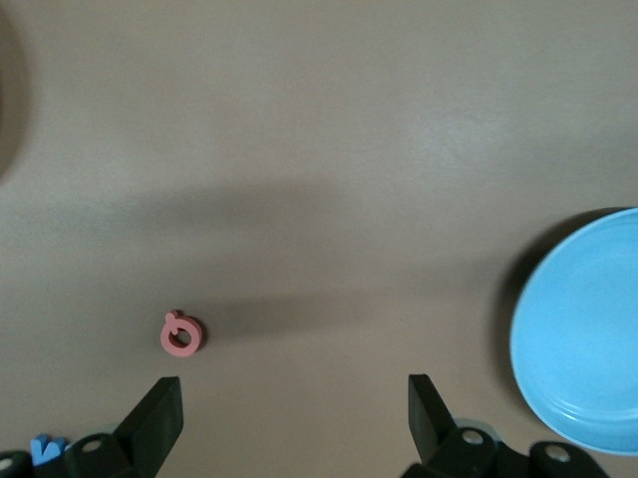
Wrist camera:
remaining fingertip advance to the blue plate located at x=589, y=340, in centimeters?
Around 14.1 centimeters to go.
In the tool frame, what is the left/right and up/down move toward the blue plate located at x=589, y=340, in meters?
The sideways and vertical offset from the gripper's axis to the blue plate located at x=589, y=340 is 0.230 meters to the right and 0.038 meters down.
